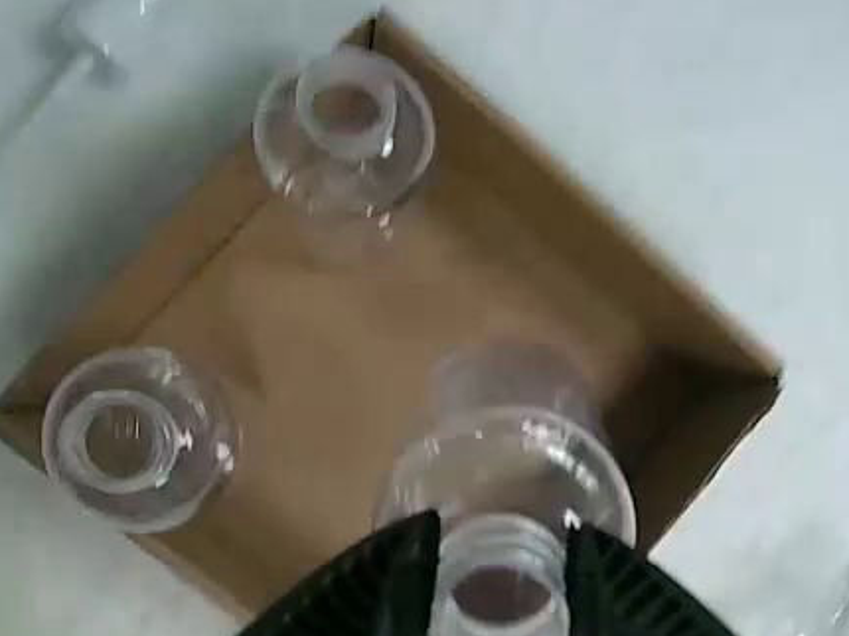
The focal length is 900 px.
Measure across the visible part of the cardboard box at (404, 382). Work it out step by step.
Physical size ≈ 14.8 cm
Edge pixels: (214, 595), (579, 188)
Size in the image = √((579 - 214)² + (595 - 188)²) = 547 px
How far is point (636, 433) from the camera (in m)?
0.31
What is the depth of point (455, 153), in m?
0.29
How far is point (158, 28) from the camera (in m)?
0.29
